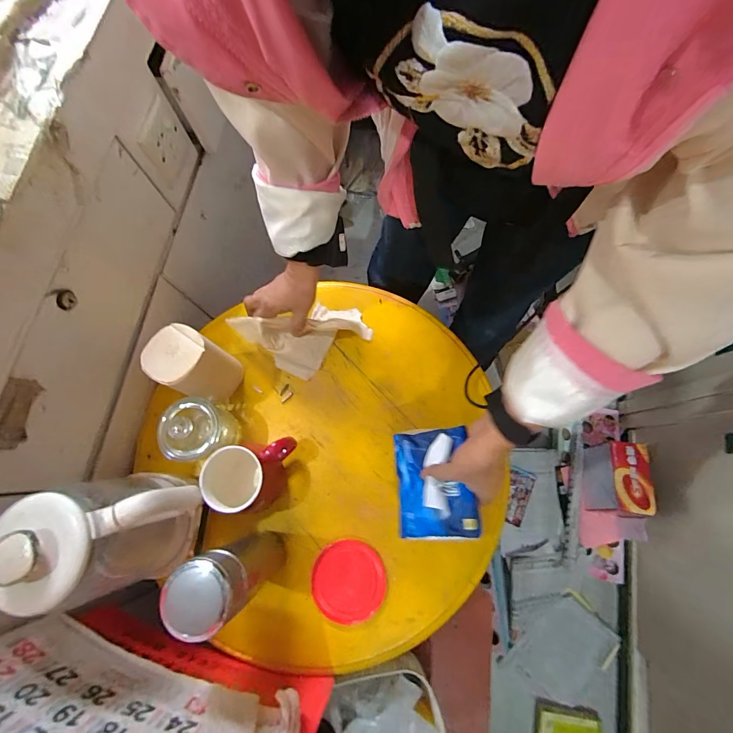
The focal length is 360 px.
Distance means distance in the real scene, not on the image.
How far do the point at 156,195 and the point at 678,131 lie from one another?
636 mm

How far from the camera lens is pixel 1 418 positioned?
1.256ft

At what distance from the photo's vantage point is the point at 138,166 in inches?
20.56

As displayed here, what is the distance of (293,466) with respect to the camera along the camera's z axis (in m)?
0.559

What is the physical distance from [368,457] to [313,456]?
0.086 m

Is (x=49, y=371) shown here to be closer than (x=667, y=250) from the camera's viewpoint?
No

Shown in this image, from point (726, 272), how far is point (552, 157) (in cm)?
13.1

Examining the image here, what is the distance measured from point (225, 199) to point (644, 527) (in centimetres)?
124.9

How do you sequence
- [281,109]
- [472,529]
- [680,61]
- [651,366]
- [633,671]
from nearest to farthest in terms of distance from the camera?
[680,61] → [651,366] → [281,109] → [472,529] → [633,671]

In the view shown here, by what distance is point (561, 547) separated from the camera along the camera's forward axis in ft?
3.150

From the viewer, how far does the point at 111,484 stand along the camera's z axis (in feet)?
1.443

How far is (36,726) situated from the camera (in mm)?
331

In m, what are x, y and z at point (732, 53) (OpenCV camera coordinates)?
(0.130, -0.111, 0.129)

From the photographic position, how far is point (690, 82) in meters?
0.147

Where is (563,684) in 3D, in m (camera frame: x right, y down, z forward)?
(0.530, 0.855, 0.976)

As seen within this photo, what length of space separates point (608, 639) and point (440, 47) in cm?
137.2

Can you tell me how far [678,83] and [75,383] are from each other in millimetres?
611

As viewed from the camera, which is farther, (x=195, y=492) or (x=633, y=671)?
(x=633, y=671)

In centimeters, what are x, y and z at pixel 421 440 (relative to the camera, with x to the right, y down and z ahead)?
(7.3, 9.9, 48.6)

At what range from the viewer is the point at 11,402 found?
0.391m

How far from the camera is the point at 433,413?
0.568 metres

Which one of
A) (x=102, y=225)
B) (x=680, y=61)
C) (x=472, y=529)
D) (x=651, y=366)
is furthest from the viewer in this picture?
(x=102, y=225)

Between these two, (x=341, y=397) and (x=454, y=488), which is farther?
(x=341, y=397)
